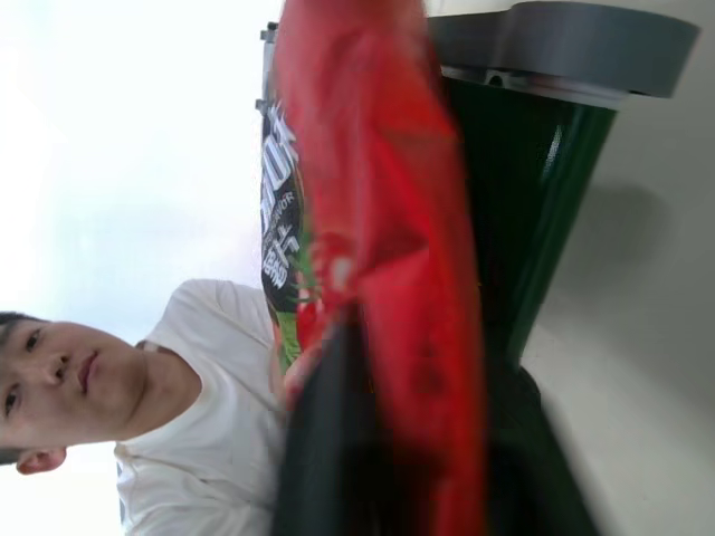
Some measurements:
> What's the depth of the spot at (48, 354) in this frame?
46.1 centimeters
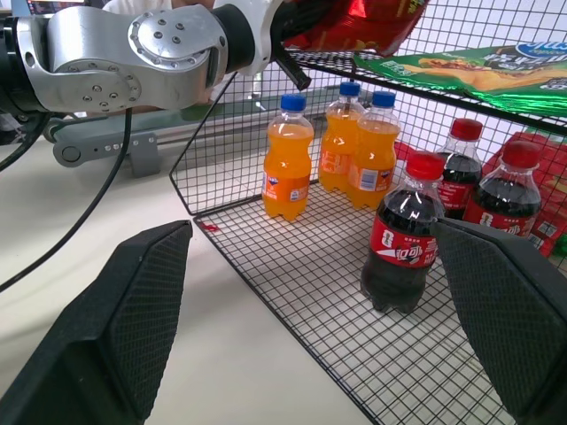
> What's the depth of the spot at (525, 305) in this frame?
6.5 centimeters
